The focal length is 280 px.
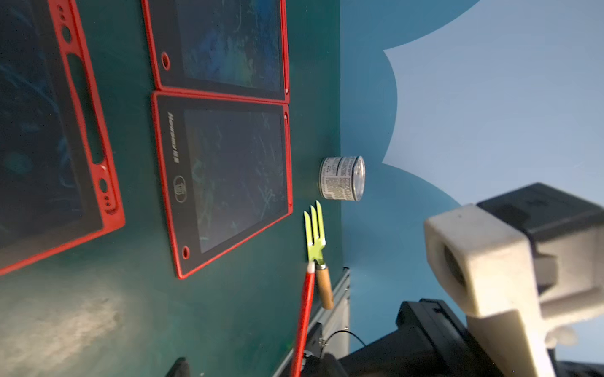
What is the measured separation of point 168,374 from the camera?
0.248ft

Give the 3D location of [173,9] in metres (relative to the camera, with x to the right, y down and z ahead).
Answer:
(-0.100, -0.130, 0.209)

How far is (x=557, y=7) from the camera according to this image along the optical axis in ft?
1.679

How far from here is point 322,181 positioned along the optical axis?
1.649ft

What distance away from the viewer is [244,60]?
0.965 feet

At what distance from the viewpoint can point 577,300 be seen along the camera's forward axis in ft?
0.336

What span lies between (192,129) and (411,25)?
489mm

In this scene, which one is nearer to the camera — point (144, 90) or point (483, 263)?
point (483, 263)

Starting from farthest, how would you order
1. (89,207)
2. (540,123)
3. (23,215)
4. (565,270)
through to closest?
(540,123)
(89,207)
(23,215)
(565,270)

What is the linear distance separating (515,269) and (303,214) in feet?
1.191

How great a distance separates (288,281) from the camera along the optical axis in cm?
42.3

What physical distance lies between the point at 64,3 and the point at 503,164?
64.9 centimetres

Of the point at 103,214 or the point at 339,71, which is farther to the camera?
the point at 339,71

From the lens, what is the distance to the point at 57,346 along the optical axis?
14.2cm

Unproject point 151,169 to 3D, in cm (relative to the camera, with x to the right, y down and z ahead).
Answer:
(-11.3, -1.3, 19.7)

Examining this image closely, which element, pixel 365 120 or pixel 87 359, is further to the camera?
pixel 365 120

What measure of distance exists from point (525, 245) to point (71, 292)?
217mm

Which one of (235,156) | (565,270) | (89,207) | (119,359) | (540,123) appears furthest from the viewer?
(540,123)

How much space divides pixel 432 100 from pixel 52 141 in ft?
1.931

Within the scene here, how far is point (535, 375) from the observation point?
0.106 m

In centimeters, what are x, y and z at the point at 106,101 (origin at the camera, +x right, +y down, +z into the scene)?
(-12.6, -5.2, 16.4)

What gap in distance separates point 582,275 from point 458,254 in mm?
33

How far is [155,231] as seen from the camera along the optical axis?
0.203 meters
